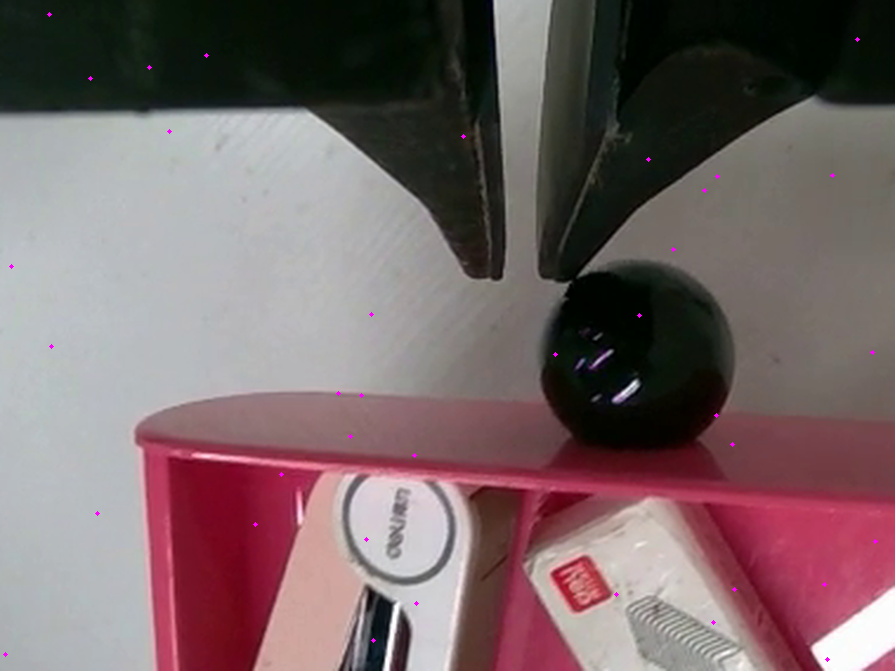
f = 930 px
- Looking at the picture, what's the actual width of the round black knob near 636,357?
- 0.029 m
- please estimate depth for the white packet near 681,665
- 0.150 m
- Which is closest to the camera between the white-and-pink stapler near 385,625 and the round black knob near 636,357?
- the round black knob
